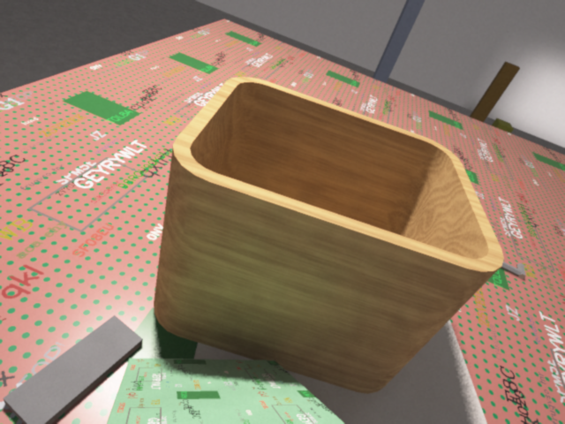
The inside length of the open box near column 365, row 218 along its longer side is 6.9 in.
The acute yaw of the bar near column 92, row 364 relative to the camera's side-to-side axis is 58 degrees.
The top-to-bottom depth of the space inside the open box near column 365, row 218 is 5.1 in.
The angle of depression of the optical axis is 37 degrees.
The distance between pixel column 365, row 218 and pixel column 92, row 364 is 9.9 in.
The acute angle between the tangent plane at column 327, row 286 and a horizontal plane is 90 degrees.
